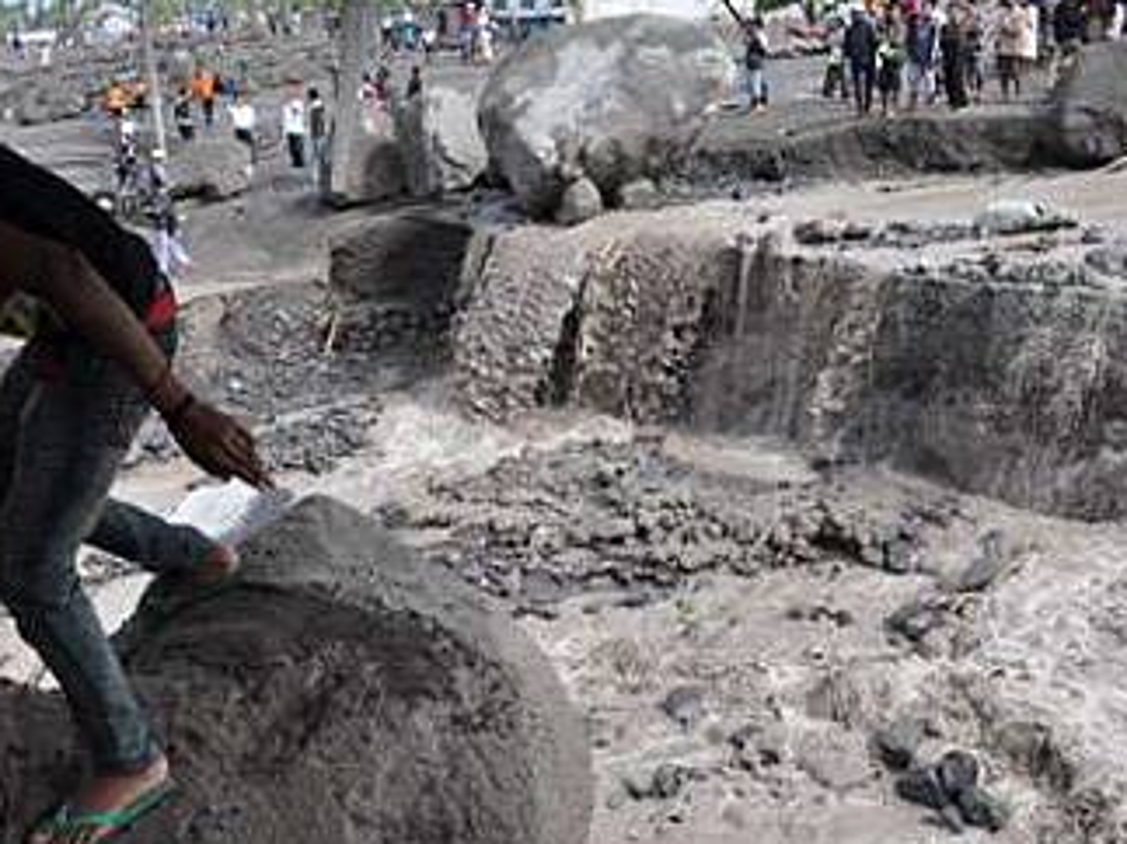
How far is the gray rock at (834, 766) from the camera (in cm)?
730.5
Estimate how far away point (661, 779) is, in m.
7.316
